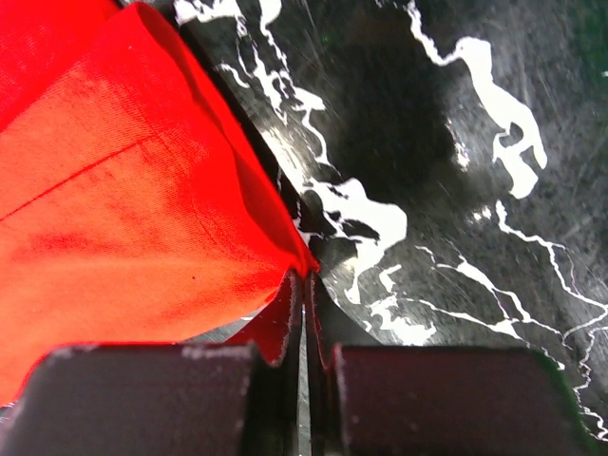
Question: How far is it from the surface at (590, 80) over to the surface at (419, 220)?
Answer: 2.4 inches

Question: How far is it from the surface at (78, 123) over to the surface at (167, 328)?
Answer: 3.9 inches

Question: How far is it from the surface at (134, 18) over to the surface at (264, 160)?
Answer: 2.2 inches

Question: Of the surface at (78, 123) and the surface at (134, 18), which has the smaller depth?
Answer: the surface at (134, 18)

